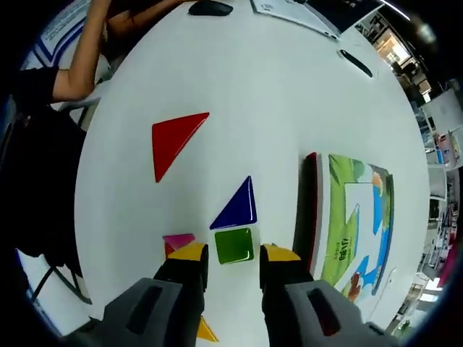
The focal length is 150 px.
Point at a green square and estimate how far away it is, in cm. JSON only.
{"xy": [234, 243], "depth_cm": 12.7}
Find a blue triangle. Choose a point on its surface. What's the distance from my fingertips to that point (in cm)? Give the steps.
Where the fingertips would meet: at (246, 236), depth ≈ 12.8 cm
Blue triangle: at (239, 212), depth ≈ 13.2 cm
Forward = object depth - fingertip depth = 13.2 - 12.8 = 0.4 cm
Right of the fingertips ≈ -0.6 cm
Down from the fingertips ≈ -2.1 cm
Total distance = √(forward² + right² + down²) = √(0.4² + (-0.6)² + (-2.1)²) = 2.2 cm
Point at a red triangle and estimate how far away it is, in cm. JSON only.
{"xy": [172, 134], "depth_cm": 13.7}
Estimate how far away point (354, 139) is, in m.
0.164
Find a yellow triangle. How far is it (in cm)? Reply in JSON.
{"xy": [192, 251], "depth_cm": 9.5}
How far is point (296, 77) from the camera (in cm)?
16.9
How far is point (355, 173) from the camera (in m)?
0.132
